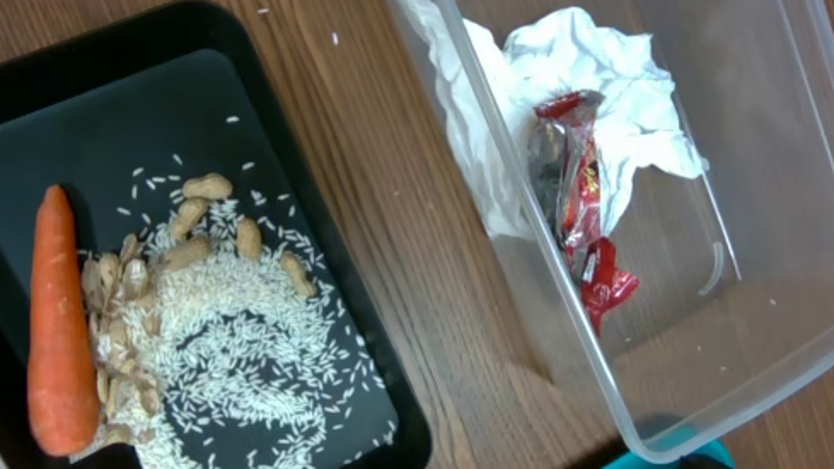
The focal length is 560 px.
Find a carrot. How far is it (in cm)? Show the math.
Location: (63, 406)
Edges: (40, 203), (68, 454)
Size in the image = √((68 − 40)² + (454 − 203)²) = 253 px
True size ≈ 12.7 cm
Depth = focal length × true size / size in the image = 560 × 12.7 / 253 = 28.1 cm
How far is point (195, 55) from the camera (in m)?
0.299
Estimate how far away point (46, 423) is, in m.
0.267
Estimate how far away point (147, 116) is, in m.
0.296
